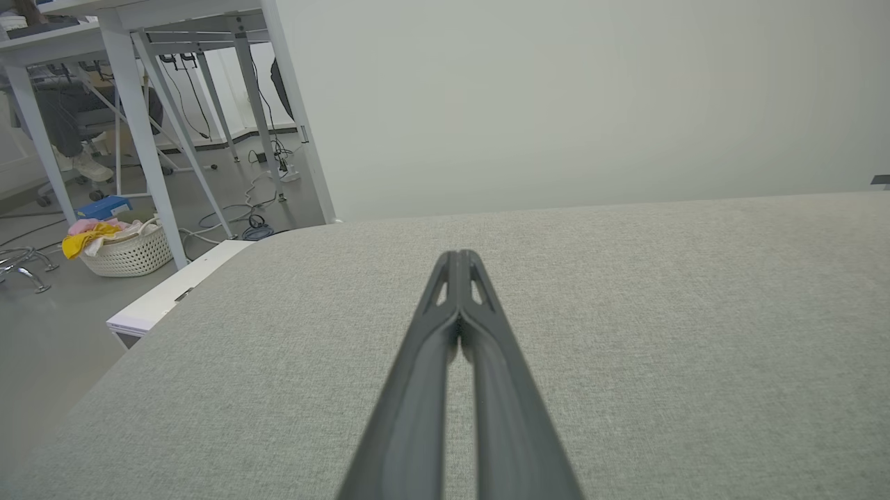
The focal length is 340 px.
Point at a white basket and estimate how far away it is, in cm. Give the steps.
Pixel: (131, 257)
Edge pixels: (120, 241), (137, 276)
Size in the image = sqrt((137 - 120)^2 + (276 - 241)^2) = 39 px
True size ≈ 12.8 cm
Depth = focal length * true size / size in the image = 340 * 12.8 / 39 = 111.6 cm
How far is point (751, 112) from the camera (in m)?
0.592
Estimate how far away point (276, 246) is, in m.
0.470
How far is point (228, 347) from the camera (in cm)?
29.7
